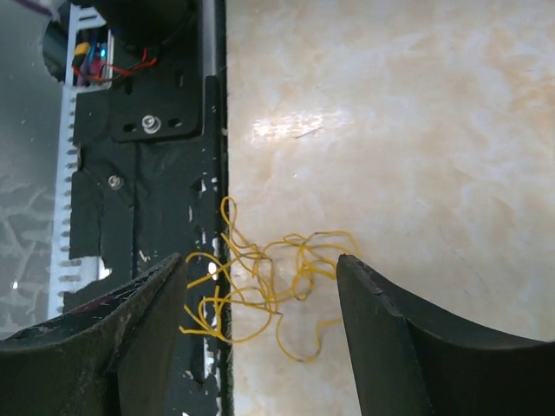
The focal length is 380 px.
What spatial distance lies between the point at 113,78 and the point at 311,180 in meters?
0.17

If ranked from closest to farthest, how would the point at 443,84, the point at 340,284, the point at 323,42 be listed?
the point at 340,284
the point at 443,84
the point at 323,42

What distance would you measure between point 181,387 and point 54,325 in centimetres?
19.0

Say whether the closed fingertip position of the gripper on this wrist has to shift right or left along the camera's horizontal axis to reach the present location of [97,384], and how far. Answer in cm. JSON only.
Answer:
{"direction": "left", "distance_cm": 2.9}

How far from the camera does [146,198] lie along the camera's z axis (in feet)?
0.89

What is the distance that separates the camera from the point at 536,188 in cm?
23.5

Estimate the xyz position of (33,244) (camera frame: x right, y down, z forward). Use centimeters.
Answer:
(-18.3, 2.8, 27.6)

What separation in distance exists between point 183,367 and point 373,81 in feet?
0.77

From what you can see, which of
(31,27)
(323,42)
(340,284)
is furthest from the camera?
(31,27)

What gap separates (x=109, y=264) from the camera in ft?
0.86

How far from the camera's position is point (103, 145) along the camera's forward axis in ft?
0.93

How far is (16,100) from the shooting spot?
0.30 metres

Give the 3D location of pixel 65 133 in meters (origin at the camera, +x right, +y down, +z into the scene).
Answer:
(-0.167, -0.059, 0.291)

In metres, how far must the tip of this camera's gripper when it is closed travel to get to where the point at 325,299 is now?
0.11

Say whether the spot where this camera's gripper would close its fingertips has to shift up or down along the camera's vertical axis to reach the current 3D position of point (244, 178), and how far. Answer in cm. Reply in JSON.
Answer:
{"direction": "up", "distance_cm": 4.3}

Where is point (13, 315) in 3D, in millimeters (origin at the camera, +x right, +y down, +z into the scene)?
(-193, 79, 268)

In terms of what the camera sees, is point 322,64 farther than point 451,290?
Yes

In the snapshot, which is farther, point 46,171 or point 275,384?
point 46,171

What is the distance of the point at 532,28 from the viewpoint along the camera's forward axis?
0.835 feet

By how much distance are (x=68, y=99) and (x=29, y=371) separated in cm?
30.2

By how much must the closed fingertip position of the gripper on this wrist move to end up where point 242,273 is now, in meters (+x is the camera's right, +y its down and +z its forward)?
(-0.018, 0.023, 0.106)

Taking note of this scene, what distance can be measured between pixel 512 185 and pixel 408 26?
13.2 cm

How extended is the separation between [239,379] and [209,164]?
14.8 centimetres

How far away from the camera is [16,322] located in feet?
0.87

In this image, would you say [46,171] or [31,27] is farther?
[31,27]

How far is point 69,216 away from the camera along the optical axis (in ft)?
0.90

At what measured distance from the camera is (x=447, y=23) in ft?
0.87
